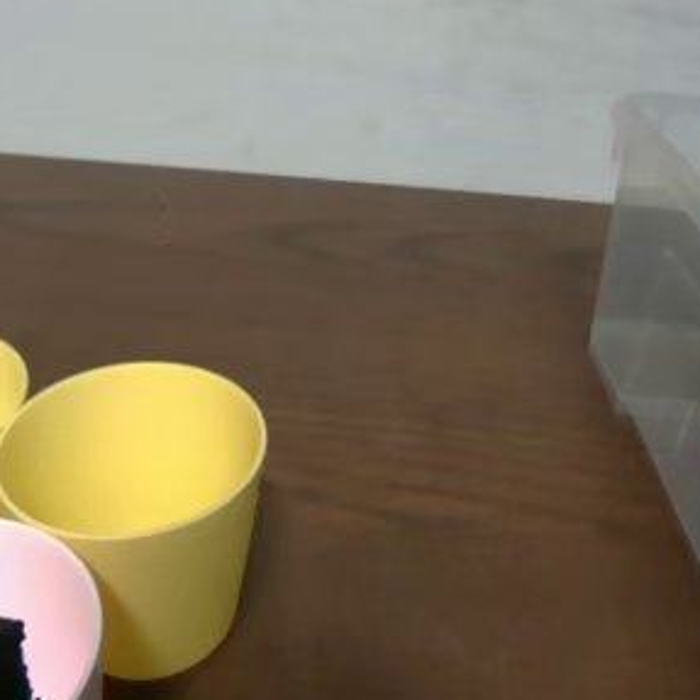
### What is the depth value of the yellow cup at (132, 447), in centimeters? Digits only.
27.4

### Check whether the width of the yellow cup at (132, 447) is under 15 centimetres. (yes/no)
yes

### Actual length of the yellow cup at (132, 447), please. Measure in centimeters. Digits only.
9.5

